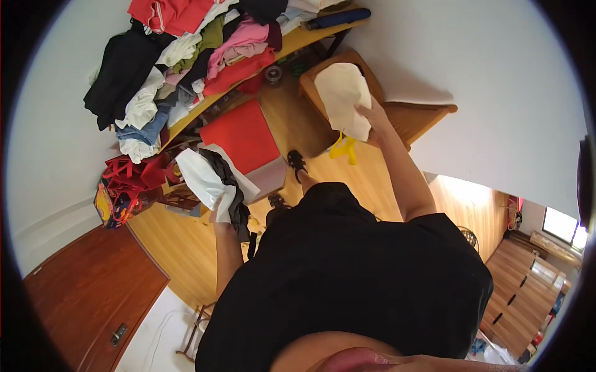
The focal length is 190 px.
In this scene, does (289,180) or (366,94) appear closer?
(366,94)

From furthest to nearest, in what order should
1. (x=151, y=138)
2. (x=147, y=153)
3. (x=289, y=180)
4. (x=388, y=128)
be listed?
(x=289, y=180)
(x=147, y=153)
(x=151, y=138)
(x=388, y=128)

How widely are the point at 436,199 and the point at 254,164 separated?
185.7cm

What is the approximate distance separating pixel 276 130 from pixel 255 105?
0.451 metres

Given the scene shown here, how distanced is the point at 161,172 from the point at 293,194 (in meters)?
0.979

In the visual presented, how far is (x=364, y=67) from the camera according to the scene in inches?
36.90

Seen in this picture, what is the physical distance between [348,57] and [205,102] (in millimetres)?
820

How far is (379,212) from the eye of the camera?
5.211 feet

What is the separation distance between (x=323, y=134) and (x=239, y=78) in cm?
89.8

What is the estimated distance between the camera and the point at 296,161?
1.407m

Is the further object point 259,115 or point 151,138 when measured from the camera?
point 259,115

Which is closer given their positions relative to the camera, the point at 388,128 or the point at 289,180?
the point at 388,128

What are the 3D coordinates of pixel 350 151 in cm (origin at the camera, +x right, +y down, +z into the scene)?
(15.7, -10.4, 58.1)

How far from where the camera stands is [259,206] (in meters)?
1.520

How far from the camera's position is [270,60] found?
621 mm

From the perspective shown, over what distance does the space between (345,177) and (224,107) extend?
1097mm

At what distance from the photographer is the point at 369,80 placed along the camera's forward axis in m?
0.970

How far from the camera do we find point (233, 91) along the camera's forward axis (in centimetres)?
126.1

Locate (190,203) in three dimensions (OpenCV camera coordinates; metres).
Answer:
(-0.755, 0.134, 1.164)

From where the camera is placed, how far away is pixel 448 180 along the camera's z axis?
1.607 metres

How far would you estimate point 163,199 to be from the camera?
1.123m

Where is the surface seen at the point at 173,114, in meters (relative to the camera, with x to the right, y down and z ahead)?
(-0.513, -0.281, 0.614)

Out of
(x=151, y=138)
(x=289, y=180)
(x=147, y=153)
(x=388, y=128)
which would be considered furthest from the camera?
(x=289, y=180)
